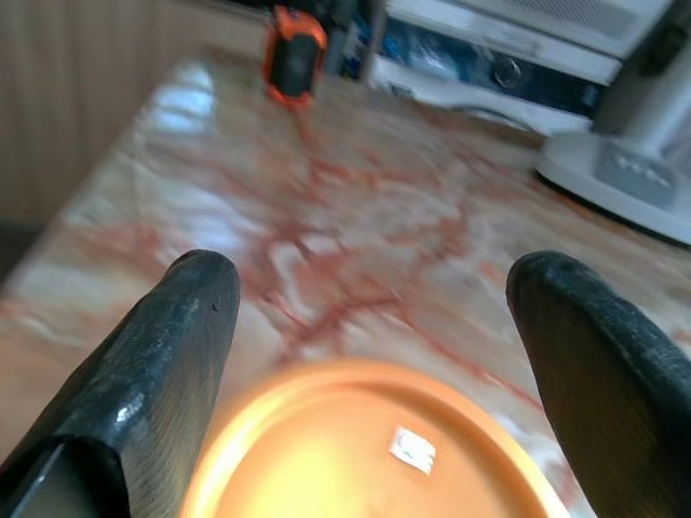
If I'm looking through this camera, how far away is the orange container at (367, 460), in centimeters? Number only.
16.2
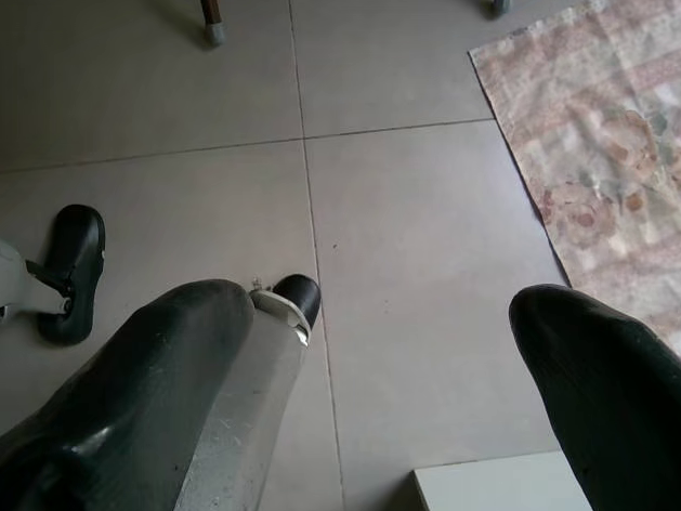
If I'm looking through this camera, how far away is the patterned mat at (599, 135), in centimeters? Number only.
66.8
